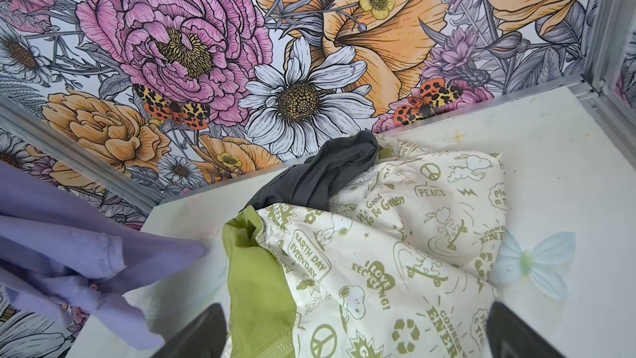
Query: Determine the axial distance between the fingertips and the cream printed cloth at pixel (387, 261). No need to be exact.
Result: 7 inches.
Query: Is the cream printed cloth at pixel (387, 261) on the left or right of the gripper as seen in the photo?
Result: Right.
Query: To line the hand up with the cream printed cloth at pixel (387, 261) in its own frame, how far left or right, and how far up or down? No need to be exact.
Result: Right 2 inches, down 6 inches.
